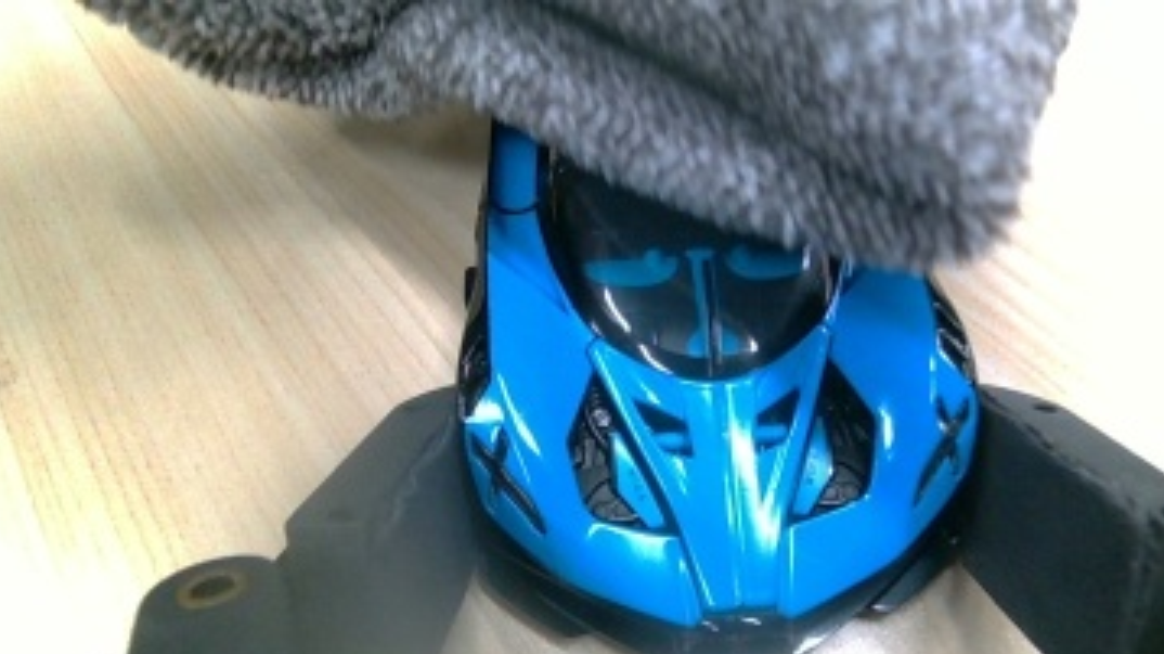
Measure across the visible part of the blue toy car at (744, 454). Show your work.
True span ≈ 5.6 cm
Endpoints: (462, 352), (936, 524)
Span in pixels = √((936 - 462)² + (524 - 352)²) = 504 px
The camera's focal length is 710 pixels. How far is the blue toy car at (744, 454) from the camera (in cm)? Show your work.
Distance = focal length · true span / span in pixels = 710 · 5.6 / 504 = 7.9 cm
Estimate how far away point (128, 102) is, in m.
0.155
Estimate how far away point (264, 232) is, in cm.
13.5
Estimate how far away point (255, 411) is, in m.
0.115
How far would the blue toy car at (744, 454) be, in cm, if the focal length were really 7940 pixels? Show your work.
Distance = focal length · true span / span in pixels = 7940 · 5.6 / 504 = 88.2 cm
